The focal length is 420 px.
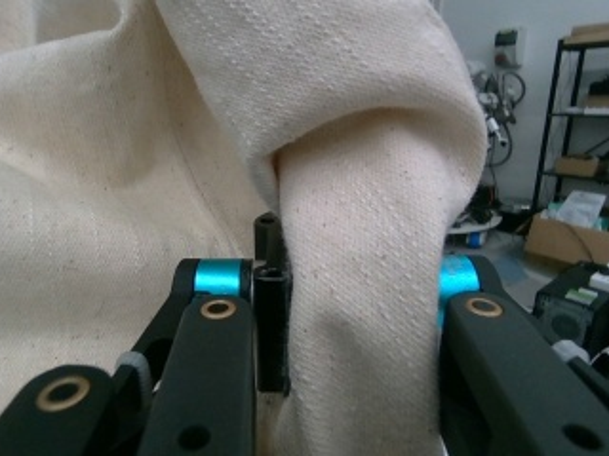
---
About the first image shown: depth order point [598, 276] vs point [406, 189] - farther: point [598, 276]
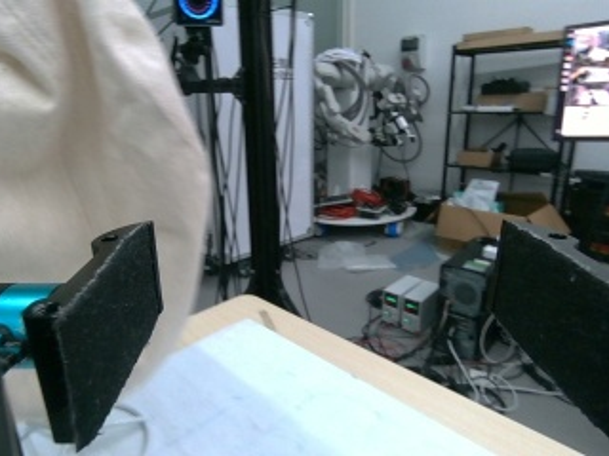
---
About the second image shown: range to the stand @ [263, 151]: 1.4 metres
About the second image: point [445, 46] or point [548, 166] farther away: point [445, 46]
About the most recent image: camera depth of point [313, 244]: 2.9 metres
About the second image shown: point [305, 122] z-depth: 2.5 metres
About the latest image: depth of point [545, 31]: 2.8 metres
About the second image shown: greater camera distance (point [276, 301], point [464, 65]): point [464, 65]
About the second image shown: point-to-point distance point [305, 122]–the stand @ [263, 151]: 1.2 metres
